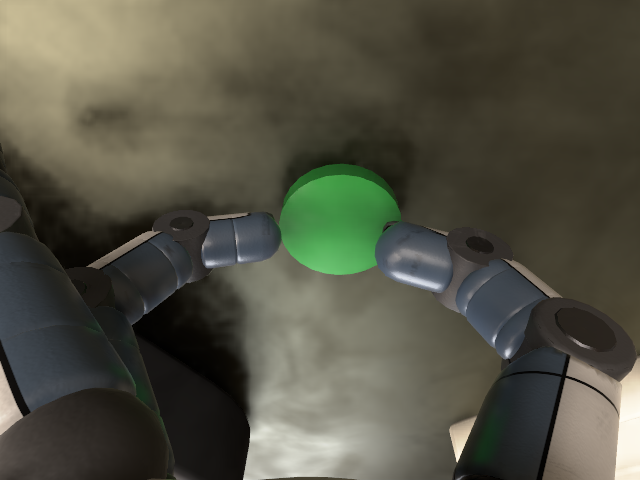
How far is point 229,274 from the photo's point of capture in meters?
0.159

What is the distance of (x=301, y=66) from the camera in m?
0.108

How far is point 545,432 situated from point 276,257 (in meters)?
0.109

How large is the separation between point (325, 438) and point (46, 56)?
0.813ft

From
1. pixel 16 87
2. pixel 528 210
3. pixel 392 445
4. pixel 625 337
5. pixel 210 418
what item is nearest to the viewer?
pixel 625 337

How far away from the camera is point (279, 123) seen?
11.8cm

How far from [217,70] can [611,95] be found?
117 millimetres

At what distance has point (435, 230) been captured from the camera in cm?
11.6

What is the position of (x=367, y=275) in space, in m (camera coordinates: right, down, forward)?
(0.020, 0.015, 0.157)

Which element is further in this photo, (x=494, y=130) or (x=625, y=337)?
(x=494, y=130)

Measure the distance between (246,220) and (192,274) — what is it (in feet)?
0.075

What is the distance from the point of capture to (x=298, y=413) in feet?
0.751

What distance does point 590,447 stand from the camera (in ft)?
0.207

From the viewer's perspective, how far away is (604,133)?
0.117 m

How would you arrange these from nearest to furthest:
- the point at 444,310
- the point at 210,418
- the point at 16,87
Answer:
the point at 16,87 → the point at 444,310 → the point at 210,418

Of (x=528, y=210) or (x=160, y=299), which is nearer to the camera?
(x=160, y=299)

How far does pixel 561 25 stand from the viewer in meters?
0.100

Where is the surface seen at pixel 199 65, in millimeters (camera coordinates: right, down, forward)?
(-35, -51, 109)

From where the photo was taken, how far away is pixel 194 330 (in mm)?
183

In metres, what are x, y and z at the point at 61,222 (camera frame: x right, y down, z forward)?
(-0.101, -0.007, 0.145)

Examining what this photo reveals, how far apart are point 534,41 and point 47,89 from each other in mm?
144

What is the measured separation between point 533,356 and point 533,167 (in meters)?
0.072

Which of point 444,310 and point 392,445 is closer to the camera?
point 444,310
